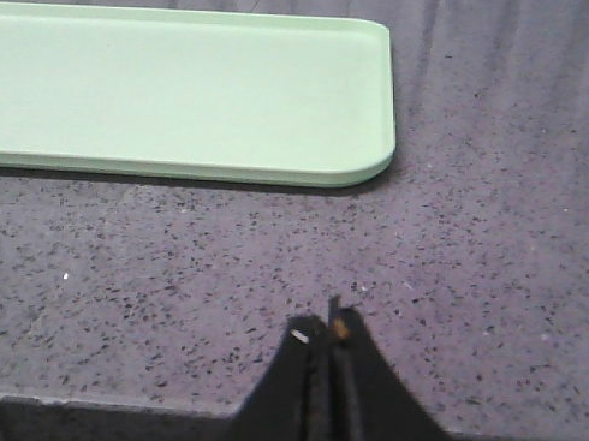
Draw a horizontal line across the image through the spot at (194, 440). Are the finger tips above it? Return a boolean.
True
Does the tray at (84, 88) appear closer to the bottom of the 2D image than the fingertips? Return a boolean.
False
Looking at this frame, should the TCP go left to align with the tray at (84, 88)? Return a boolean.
True
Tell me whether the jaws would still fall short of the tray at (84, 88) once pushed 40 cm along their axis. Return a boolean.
False
